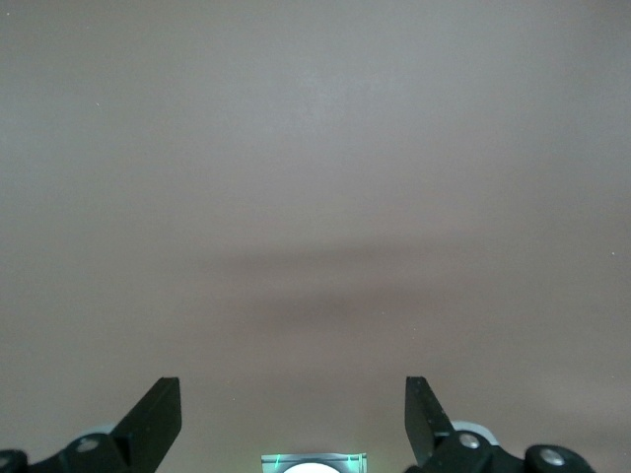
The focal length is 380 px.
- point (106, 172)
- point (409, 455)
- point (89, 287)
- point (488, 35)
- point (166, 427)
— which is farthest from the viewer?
point (409, 455)

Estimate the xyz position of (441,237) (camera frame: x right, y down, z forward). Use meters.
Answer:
(0.193, -0.004, 0.602)

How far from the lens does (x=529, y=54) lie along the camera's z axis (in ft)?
1.774

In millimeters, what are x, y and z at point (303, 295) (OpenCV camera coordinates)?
(-25, 89, 629)

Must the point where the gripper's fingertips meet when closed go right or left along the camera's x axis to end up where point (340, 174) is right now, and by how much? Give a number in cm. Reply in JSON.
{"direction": "right", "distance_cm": 4.4}

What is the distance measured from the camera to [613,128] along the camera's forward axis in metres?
0.559

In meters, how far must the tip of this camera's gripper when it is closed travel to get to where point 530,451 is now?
0.093

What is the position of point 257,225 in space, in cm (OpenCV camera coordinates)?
(-9.6, -2.5, 60.6)

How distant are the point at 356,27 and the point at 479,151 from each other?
25.5 centimetres

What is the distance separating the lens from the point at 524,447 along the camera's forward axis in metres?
0.677

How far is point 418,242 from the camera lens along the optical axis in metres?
0.604

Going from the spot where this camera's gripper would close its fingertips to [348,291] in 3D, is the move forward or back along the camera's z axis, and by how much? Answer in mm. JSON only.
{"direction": "forward", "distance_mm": 461}

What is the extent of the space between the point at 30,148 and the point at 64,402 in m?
0.447

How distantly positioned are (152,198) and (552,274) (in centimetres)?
65.0

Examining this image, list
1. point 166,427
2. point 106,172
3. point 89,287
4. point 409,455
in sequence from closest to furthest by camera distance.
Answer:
point 166,427 → point 106,172 → point 89,287 → point 409,455

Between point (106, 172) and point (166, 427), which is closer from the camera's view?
point (166, 427)

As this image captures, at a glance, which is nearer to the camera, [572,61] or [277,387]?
[572,61]

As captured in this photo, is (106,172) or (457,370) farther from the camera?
(457,370)

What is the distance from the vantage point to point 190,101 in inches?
22.38

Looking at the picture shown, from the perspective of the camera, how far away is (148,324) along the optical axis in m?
0.649

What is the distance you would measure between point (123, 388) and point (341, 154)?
1.833 feet

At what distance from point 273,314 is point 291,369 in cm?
10.4

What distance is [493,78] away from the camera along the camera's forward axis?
0.549m

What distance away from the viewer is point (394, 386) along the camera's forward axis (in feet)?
2.162

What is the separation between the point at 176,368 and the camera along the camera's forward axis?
0.665m

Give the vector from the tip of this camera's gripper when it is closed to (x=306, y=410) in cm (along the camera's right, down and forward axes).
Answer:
(-1.2, 23.8, 51.0)

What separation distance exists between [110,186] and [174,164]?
0.361ft
